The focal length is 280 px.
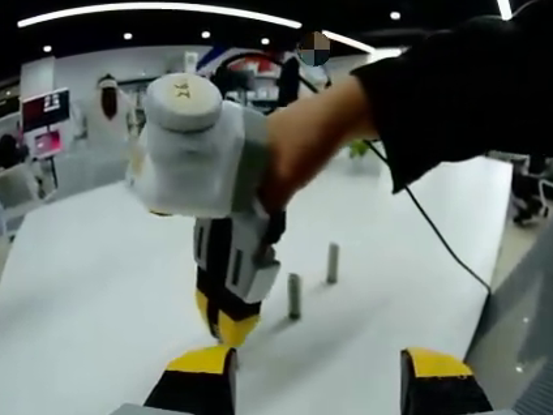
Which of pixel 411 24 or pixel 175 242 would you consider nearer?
pixel 175 242

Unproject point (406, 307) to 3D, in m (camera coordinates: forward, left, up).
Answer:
(0.296, -0.156, -0.123)

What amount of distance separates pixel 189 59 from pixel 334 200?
17.898 ft

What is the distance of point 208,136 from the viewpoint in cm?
12.7

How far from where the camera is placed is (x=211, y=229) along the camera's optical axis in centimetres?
20.4

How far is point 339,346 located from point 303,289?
4.30 inches

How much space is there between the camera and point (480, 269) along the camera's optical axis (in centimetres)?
34.4

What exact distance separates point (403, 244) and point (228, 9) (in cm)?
478.2

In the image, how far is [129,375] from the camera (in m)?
0.216

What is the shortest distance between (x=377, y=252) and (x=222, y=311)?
0.311 meters

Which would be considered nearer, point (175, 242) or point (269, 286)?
point (269, 286)

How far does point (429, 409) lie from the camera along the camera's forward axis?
0.054 m

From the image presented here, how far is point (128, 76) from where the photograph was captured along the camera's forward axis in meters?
4.367

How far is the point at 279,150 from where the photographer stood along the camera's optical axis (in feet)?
0.559

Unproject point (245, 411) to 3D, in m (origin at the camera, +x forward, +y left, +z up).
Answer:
(0.187, 0.034, -0.171)

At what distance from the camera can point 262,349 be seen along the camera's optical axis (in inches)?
10.14

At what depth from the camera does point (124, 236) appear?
21.01 inches

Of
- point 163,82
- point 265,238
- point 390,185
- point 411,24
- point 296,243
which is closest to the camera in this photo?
point 163,82

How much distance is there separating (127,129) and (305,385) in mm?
2597

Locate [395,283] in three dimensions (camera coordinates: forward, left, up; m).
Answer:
(0.344, -0.162, -0.106)

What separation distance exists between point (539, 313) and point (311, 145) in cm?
27.4

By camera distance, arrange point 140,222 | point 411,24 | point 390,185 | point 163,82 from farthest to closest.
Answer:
point 411,24 > point 390,185 > point 140,222 > point 163,82

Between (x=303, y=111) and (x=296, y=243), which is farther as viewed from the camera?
(x=296, y=243)
